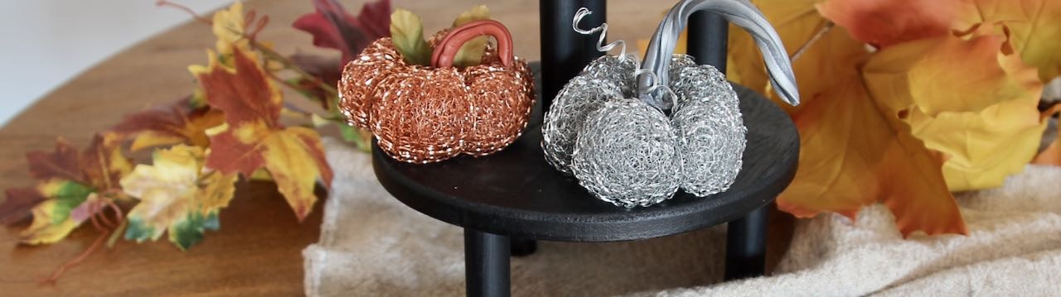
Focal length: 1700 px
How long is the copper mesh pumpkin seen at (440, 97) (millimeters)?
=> 86 millimeters
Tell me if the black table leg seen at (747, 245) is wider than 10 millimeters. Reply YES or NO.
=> YES
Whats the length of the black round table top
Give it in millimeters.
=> 176 millimeters
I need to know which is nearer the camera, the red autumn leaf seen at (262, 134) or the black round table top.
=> the black round table top
